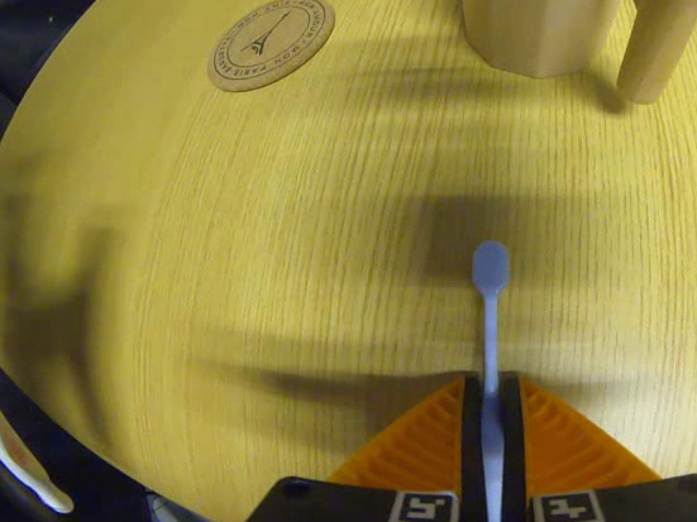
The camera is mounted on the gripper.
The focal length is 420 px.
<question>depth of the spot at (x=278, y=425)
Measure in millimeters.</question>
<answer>168</answer>
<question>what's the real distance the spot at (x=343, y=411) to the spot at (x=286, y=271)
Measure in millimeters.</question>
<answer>71</answer>
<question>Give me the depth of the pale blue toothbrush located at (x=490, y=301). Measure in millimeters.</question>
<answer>144</answer>
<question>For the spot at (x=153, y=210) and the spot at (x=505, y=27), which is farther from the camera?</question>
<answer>spot at (x=153, y=210)</answer>
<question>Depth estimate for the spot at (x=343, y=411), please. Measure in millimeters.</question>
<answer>159</answer>
